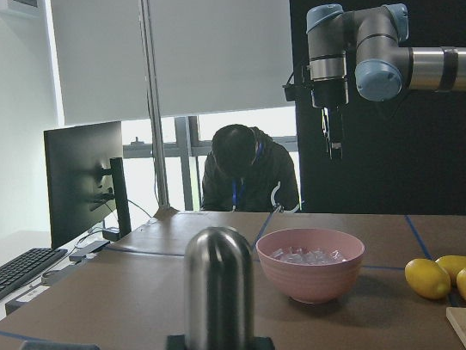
> Planning a pinch grasp on the pink bowl: how wide is it?
Approx. 0.173 meters
